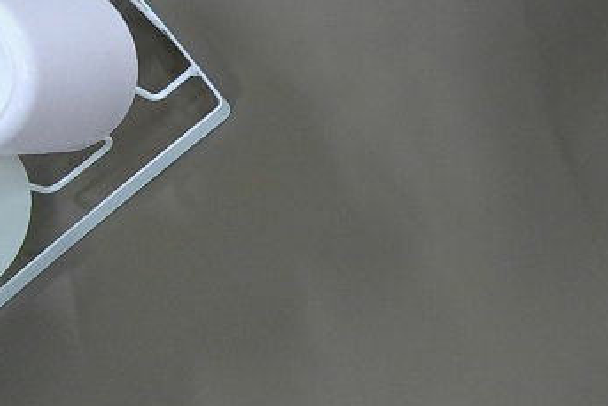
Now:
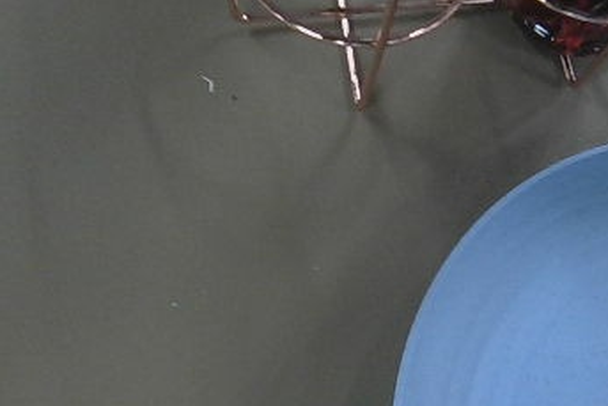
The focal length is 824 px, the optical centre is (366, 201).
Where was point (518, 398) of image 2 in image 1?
out of view
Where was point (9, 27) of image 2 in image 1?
[514, 11]
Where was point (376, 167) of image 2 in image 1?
out of view
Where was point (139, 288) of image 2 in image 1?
out of view
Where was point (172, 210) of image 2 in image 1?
out of view
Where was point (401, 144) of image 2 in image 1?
out of view
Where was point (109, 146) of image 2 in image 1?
out of view
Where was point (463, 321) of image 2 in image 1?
out of view
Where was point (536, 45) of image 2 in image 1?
out of view
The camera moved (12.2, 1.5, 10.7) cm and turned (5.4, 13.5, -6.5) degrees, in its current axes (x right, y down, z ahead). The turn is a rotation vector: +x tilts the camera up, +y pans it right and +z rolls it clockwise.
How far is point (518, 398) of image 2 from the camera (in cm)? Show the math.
Same point in image 1: out of view, so can't triangulate
Depth by eye ≈ 30.1 cm
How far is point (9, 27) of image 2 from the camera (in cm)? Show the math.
Same point in image 1: (514, 11)
Lens distortion: small
Without the rotation = (514, 11) rotated by (-5.4, -13.5, 6.5) degrees = (333, 100)
Parallax in x = 333 - 9 = 324 px
Pixels from centre = 333 - 366 = -33 px
Depth = (focal length × move right - pixels from centre × move ahead) / parallax = (824 × 12.2 - (-33) × 10.7) / 324 = (10052.8 - (-353.1)) / 324 = 10405.9 / 324 = 32.1 cm
